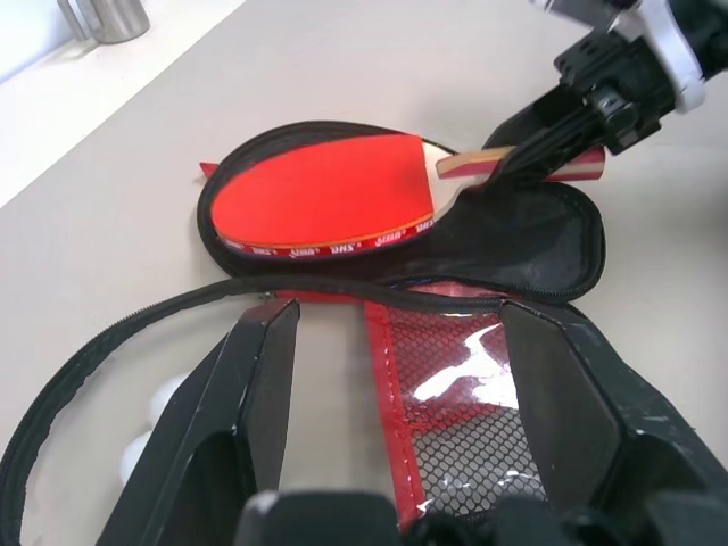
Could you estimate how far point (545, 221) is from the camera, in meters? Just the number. 0.263
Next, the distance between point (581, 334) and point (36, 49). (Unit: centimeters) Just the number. 74.3
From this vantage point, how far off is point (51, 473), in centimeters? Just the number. 20.2
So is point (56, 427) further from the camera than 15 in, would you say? no
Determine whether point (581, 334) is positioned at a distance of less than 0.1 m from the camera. yes
